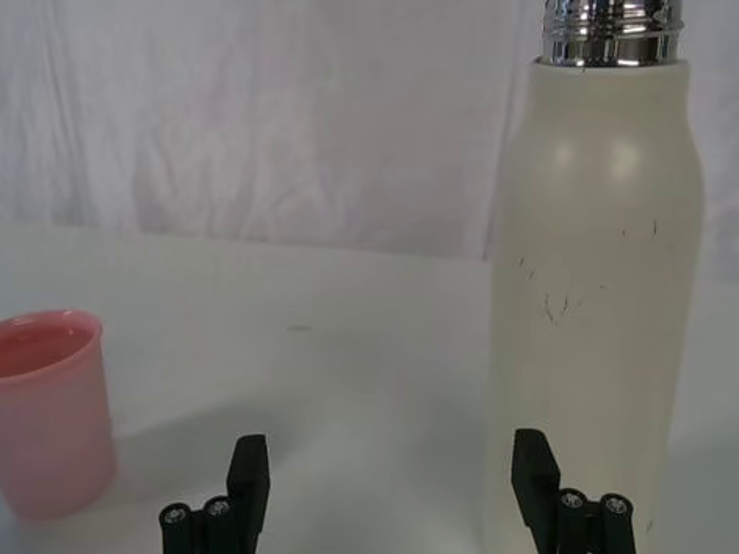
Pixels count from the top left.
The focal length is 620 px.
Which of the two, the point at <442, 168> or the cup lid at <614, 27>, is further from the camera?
the point at <442, 168>
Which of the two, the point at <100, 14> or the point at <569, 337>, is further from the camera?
the point at <100, 14>
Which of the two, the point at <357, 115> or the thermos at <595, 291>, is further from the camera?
the point at <357, 115>
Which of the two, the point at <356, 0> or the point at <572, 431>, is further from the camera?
the point at <356, 0>
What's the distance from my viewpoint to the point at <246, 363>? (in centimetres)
approximately 42.0 cm
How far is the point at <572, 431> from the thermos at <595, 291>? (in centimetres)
approximately 5.5 cm
